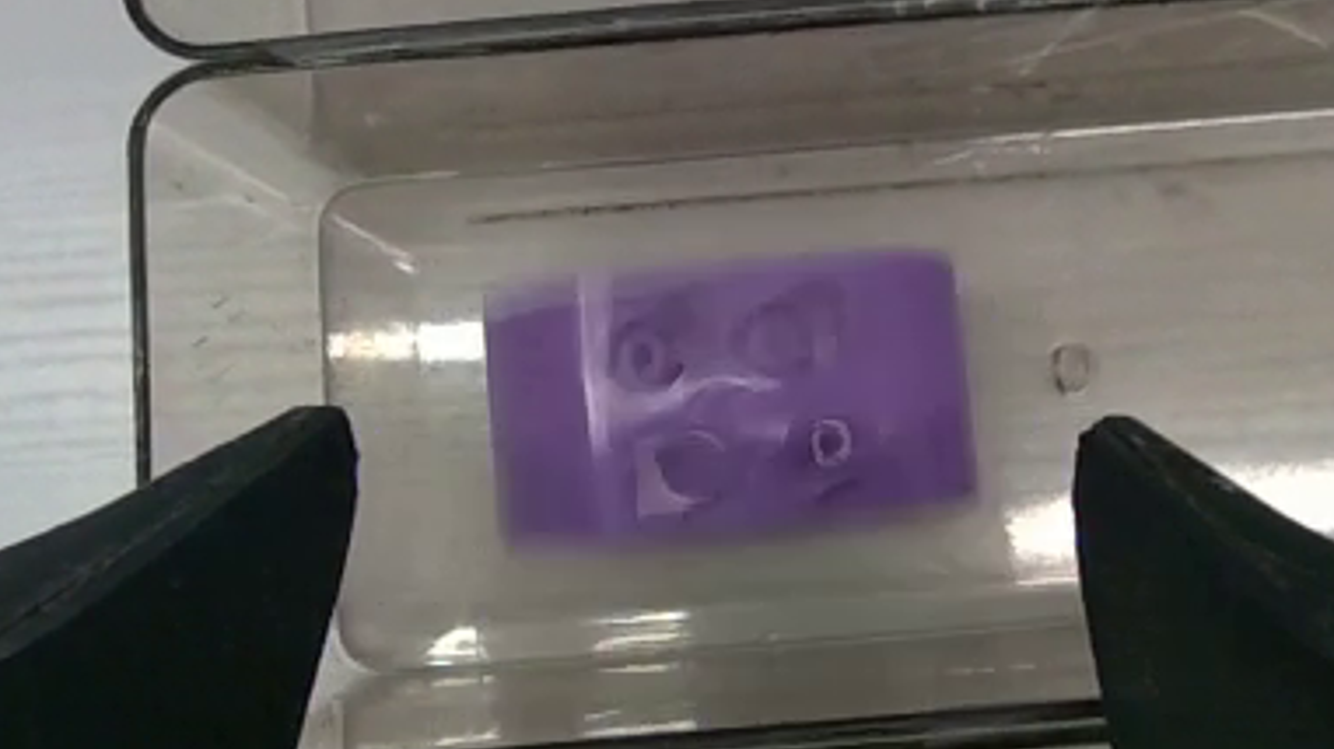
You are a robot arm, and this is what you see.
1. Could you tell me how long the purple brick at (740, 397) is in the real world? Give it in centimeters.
7.1 cm
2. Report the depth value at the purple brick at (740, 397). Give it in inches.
8.0 in
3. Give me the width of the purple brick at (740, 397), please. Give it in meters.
0.040 m
